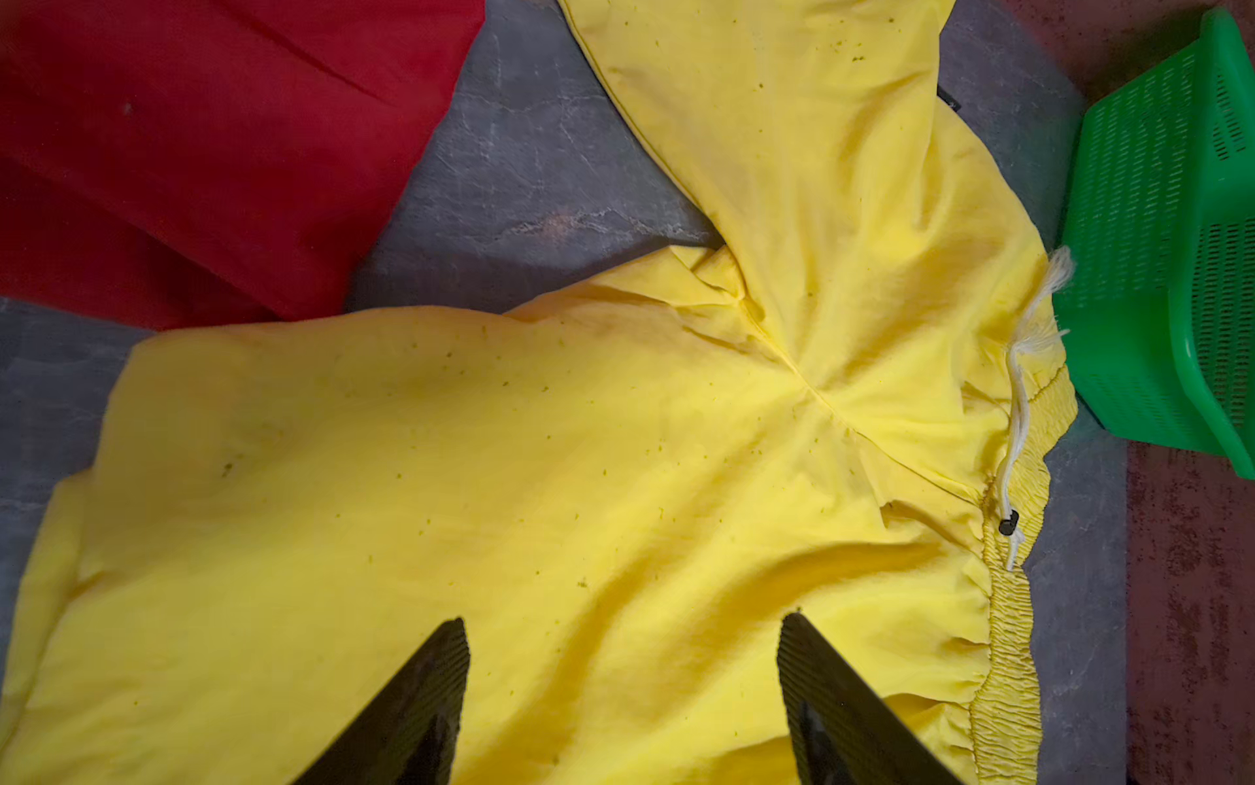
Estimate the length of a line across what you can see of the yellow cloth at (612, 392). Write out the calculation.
True span ≈ 47.3 cm
Edge pixels: (114, 392), (1010, 392)
Span in pixels = 1010 - 114 = 896 px
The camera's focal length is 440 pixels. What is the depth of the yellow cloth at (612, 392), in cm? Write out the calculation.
Depth = focal length × true span / span in pixels = 440 × 47.3 / 896 = 23.2 cm
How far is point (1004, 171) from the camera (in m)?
0.41
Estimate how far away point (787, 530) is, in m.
0.24
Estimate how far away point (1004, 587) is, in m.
0.32
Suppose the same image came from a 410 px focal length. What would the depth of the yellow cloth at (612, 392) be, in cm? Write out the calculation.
Depth = focal length × true span / span in pixels = 410 × 47.3 / 896 = 21.6 cm
